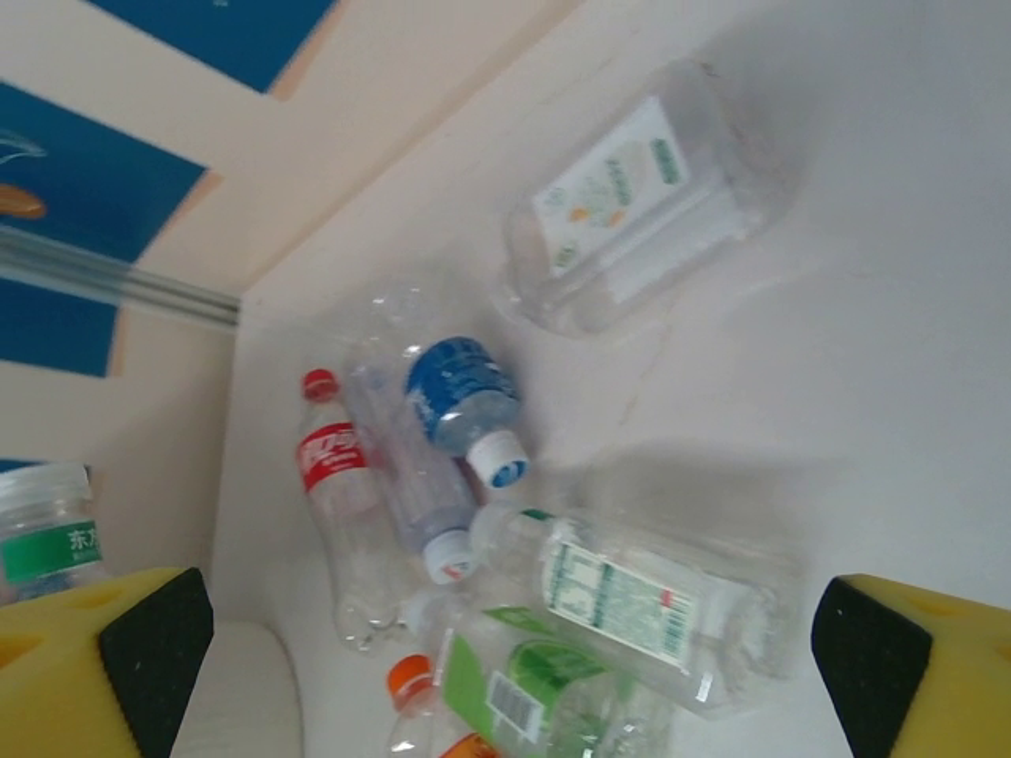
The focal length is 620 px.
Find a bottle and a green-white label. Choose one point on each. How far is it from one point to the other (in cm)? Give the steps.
Bottle: at (686, 611), depth: about 22.7 cm
Green-white label: at (643, 615), depth: about 24.0 cm
Offset across the image: about 1.4 cm
Depth offset = 24.0 - 22.7 = 1.3 cm
Distance = sqrt(offset across the image^2 + depth offset^2) = sqrt(1.4^2 + 1.3^2) = 1.9 cm
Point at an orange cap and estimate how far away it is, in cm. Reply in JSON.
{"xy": [408, 678], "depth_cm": 37.3}
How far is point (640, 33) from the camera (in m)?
0.392
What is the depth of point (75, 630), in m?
0.071
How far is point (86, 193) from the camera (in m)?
0.632
